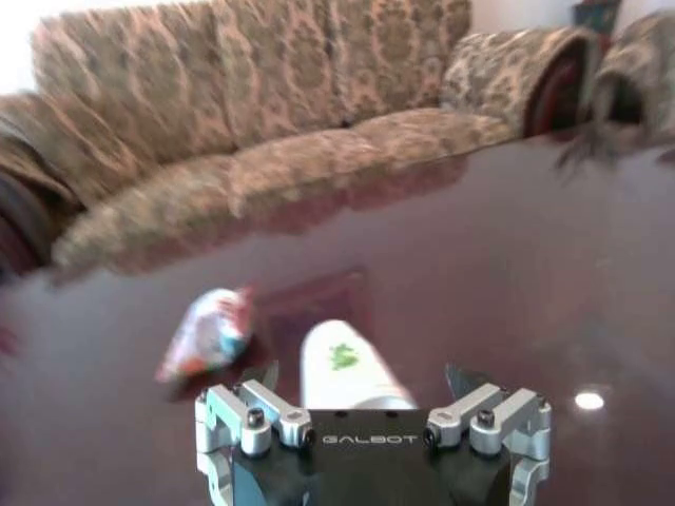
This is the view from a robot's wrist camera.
- quick q: the spot at x=120, y=424 farther from cam than the spot at x=152, y=139? Write 1 for yes and 0 for no.
- 0
- The spot at x=413, y=122 vs the spot at x=620, y=427: is the first one nearer the camera? Write 1 for yes and 0 for no.
- 0
- From where this photo was taken, how far away is the spot at x=634, y=114 in centimeters? Don't use digits.
- One hundred twenty-three centimetres
- Can you tell how far the spot at x=580, y=84 is from the camera in centimeters? Don't use digits.
- One hundred thirty-five centimetres
